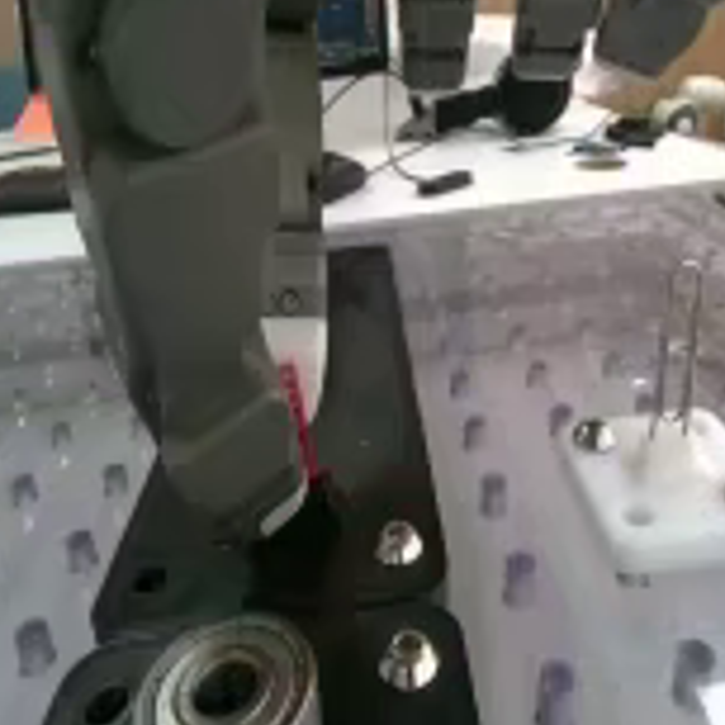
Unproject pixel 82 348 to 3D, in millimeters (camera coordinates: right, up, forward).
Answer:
(-108, 5, 257)

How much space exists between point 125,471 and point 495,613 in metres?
0.106

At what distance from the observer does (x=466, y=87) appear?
1018 millimetres

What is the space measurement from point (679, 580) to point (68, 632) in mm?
122

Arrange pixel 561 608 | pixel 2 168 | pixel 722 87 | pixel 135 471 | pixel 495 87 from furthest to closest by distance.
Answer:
pixel 722 87
pixel 2 168
pixel 495 87
pixel 135 471
pixel 561 608

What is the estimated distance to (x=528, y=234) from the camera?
0.318 metres

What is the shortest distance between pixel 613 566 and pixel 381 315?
0.386 ft

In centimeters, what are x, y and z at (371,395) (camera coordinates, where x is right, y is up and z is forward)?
(0.3, -0.7, 18.3)

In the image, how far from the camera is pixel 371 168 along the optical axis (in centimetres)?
82.5

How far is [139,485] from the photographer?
0.176 metres

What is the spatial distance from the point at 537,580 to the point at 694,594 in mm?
30

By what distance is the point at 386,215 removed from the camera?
2.120 feet

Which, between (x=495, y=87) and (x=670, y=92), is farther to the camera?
(x=670, y=92)

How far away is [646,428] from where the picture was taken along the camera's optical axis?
0.155 m

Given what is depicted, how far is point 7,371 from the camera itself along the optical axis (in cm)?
24.5

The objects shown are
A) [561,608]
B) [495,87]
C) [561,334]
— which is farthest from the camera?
[495,87]

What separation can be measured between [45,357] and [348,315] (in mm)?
117

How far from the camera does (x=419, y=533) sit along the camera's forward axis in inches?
5.27

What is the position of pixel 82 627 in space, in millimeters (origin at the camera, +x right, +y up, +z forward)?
(-56, -40, 136)

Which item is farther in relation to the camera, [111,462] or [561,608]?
[111,462]

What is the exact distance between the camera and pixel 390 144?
37.29 inches

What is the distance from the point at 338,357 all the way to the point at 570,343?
0.257ft

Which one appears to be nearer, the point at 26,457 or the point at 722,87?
the point at 26,457
